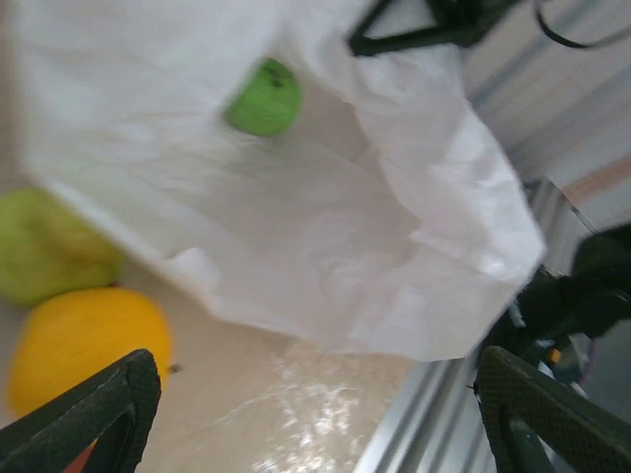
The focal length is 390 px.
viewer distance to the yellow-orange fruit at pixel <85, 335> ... 18 cm
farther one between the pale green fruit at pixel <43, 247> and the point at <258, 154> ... the point at <258, 154>
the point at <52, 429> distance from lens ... 6 cm
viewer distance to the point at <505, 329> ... 42 cm
